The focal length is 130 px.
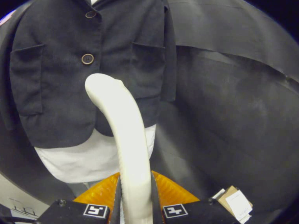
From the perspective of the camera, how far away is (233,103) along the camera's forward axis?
33.1cm

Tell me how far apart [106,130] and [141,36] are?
0.179 meters

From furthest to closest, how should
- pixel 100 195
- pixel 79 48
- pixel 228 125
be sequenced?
pixel 228 125 > pixel 79 48 > pixel 100 195

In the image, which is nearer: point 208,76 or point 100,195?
point 100,195

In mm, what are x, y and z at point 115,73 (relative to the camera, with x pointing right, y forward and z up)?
(-46, 165, 63)

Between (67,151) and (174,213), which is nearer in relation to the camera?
(174,213)

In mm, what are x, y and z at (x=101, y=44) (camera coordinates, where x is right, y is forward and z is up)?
(-61, 136, 106)

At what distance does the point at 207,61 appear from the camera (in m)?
0.355

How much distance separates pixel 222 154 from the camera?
0.373m

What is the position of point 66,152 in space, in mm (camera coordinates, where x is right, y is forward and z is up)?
(-131, 158, -72)

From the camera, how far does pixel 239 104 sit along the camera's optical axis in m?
0.317

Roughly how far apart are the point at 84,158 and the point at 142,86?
0.169 meters

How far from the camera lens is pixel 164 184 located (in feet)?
0.316

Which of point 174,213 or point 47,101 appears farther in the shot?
point 47,101

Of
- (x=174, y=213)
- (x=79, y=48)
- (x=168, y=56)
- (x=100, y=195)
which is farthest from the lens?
(x=168, y=56)

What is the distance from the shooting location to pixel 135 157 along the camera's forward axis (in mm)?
102

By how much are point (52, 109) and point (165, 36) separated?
230 mm

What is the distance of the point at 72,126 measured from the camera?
150 millimetres

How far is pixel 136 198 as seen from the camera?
8.1 cm

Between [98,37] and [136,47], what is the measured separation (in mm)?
60

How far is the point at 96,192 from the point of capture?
0.077 meters

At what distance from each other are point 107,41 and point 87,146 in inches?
7.30

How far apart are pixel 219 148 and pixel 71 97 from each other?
0.460 m
